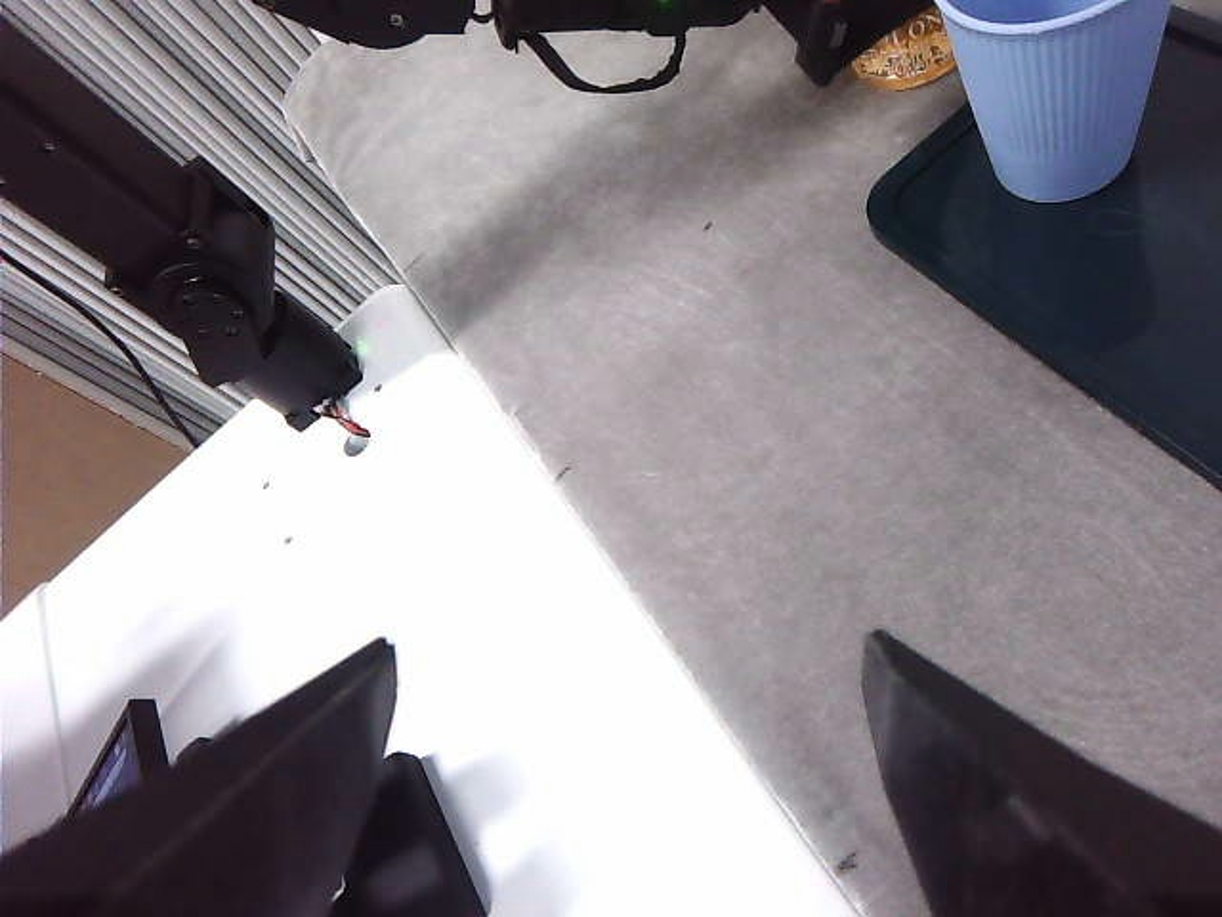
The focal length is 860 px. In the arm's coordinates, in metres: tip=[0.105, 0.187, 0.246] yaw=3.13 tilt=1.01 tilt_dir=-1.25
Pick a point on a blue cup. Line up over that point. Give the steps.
Blue cup: at (1058, 71)
Spot straight below the gripper: (937, 860)
Offset right in the image ≈ 0.103 m
Offset up in the image ≈ 0.238 m
Image right, in the arm's axes = (cos(yaw), sin(yaw)) = (cos(3.13), sin(3.13)) = (-1.000, 0.012)
Image up, in the arm's axes = (-sin(yaw), cos(yaw)) = (-0.012, -1.000)
Move = offset right × image right + offset up × image up = 0.103 × (-1.000, 0.012) + 0.238 × (-0.012, -1.000) = (-0.106, -0.237) m
Target = tip + move = (0.105, 0.187) + (-0.106, -0.237) = (-0.001, -0.050) m
Distance to move = √((-0.106)² + (-0.237)²) = 0.260 m
Lined up before moving (within 0.02 m)? 0.260 ≥ 0.02, so no
